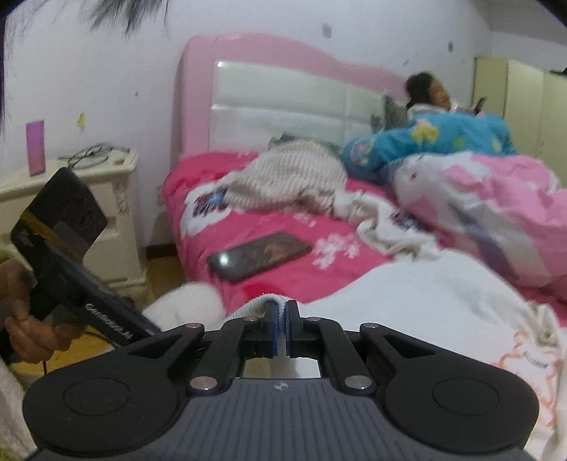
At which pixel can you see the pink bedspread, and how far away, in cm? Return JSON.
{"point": [284, 284], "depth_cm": 33}

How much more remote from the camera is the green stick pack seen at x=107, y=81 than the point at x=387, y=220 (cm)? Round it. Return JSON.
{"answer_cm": null}

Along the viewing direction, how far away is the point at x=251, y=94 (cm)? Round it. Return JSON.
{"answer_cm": 92}

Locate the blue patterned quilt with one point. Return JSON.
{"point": [443, 138]}

